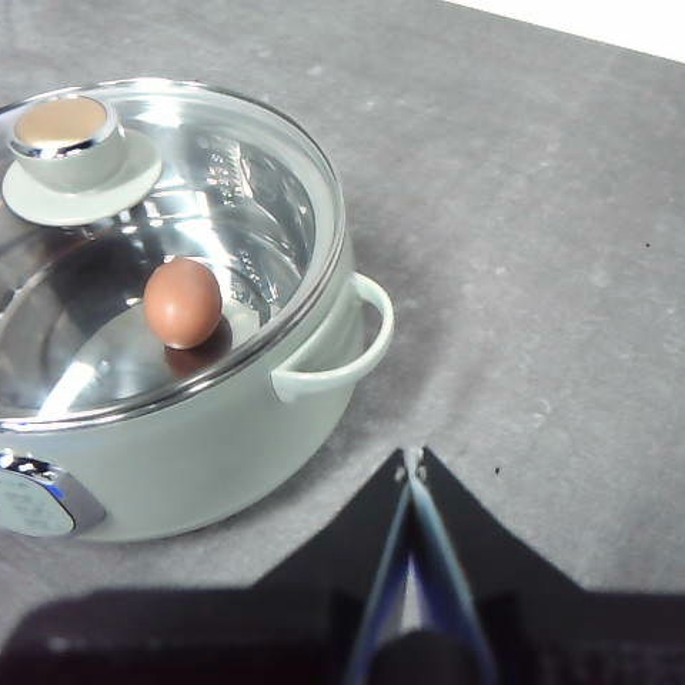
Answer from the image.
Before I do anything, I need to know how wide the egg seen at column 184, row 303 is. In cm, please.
4.4 centimetres

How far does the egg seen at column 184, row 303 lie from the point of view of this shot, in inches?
14.2 inches

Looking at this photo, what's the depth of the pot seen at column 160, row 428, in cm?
26.7 centimetres

